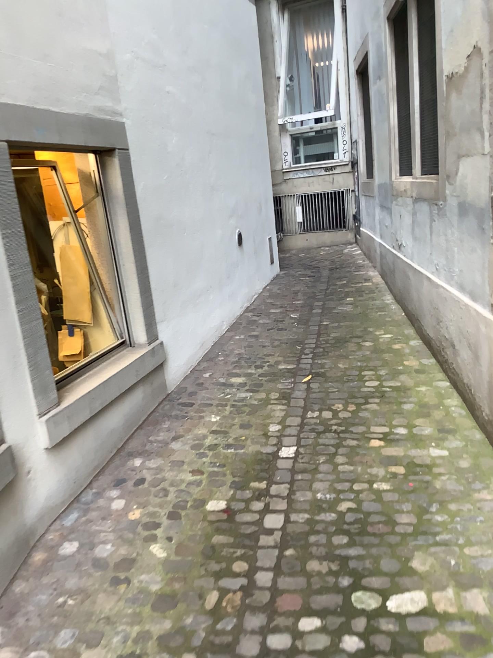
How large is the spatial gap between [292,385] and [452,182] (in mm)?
1530

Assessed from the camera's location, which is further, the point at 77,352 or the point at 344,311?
the point at 344,311

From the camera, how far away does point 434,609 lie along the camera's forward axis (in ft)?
5.88

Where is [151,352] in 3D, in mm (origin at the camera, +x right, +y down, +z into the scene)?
(-571, 184, 3324)

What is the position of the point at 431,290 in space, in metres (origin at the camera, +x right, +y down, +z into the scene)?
(1.18, -0.20, 3.46)

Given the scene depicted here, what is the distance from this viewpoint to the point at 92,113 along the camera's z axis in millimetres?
2854

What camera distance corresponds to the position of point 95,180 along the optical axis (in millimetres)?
3225

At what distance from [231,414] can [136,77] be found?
210 centimetres

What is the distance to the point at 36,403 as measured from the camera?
234cm

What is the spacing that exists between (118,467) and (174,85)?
2693 mm

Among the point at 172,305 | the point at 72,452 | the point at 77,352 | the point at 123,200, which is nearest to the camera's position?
the point at 72,452

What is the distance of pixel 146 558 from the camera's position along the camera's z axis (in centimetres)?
217

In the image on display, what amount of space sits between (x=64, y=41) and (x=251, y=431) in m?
2.19

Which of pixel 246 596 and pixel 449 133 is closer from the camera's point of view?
pixel 246 596

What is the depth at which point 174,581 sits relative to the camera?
2.04 m

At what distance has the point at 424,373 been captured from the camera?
346cm

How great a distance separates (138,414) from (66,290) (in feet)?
2.74

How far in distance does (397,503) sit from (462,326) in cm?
108

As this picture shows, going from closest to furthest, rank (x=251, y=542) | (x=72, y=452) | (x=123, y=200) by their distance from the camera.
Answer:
(x=251, y=542) → (x=72, y=452) → (x=123, y=200)

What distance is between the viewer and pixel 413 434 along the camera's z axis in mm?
2793

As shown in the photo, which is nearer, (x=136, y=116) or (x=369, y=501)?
(x=369, y=501)

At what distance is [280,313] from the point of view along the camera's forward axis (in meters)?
4.92

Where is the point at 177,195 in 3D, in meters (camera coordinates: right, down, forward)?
(-0.48, -0.89, 3.86)
